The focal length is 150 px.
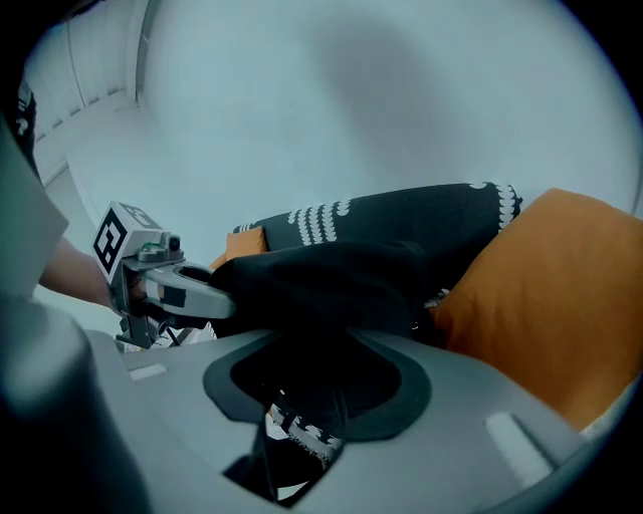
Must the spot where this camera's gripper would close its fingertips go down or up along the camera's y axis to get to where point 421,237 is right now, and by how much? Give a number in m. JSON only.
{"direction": "up", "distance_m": 0.099}

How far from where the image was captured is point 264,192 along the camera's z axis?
693mm

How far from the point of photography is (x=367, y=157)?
37.8cm

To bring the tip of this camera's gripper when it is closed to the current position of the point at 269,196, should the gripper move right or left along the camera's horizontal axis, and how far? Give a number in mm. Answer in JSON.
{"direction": "left", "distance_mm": 226}

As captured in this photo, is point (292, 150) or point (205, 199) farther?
point (205, 199)

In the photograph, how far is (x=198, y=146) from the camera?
714mm

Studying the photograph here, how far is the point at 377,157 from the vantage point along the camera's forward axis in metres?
0.364

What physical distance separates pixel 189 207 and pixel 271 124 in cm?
163.6

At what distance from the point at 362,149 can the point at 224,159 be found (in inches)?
29.32

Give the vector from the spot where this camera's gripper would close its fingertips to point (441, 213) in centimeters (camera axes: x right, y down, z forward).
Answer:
(32.0, -15.6, 21.0)

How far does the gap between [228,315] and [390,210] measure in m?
0.443

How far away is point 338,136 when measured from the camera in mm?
376

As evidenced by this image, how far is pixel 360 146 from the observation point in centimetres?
36.7

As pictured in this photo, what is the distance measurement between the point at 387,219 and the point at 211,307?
44.8cm

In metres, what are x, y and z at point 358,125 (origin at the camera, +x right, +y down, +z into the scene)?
(0.108, -0.345, 0.331)

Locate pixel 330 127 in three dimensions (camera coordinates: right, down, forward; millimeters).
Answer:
(35, -369, 370)

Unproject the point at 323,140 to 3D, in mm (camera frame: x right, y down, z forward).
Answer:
(16, -352, 404)

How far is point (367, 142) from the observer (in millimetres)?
350

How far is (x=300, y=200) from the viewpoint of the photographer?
613 mm

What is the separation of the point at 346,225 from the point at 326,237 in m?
0.099

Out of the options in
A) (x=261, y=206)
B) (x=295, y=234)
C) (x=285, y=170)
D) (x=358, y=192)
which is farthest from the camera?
(x=261, y=206)

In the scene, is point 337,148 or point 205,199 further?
point 205,199

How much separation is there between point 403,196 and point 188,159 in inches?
59.03

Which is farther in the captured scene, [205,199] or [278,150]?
[205,199]

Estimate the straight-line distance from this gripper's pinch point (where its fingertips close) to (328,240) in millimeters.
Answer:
475

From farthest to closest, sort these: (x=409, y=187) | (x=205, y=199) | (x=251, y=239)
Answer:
1. (x=205, y=199)
2. (x=251, y=239)
3. (x=409, y=187)

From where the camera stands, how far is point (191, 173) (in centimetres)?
99.4
